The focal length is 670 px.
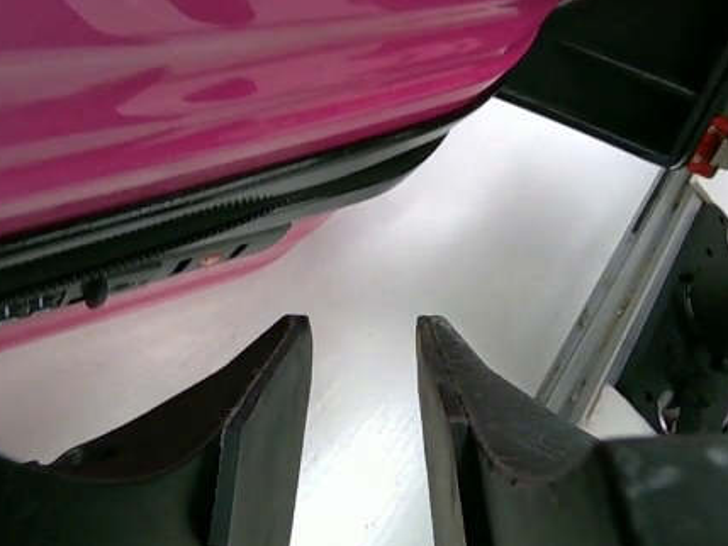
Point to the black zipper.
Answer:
(95, 282)

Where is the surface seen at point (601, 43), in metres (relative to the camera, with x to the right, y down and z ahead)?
(0.078, -0.076, 0.214)

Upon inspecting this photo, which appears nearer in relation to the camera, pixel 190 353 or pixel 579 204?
pixel 190 353

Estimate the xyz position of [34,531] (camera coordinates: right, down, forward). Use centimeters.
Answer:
(-2.2, 1.7, 4.5)

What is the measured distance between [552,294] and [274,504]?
0.273 metres

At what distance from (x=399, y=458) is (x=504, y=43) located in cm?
18.5

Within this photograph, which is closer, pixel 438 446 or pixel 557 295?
pixel 438 446

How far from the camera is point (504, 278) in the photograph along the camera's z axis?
34.2 centimetres

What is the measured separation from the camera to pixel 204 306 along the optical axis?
0.844 feet

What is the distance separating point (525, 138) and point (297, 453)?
30.3cm

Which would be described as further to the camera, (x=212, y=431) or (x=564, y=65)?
(x=564, y=65)

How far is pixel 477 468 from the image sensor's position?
6.6 cm

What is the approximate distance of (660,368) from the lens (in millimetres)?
370

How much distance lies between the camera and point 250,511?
0.302 ft

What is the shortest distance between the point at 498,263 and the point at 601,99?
13.5 cm

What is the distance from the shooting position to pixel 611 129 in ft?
0.727

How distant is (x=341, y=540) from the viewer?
0.251m

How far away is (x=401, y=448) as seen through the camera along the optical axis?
0.277 m
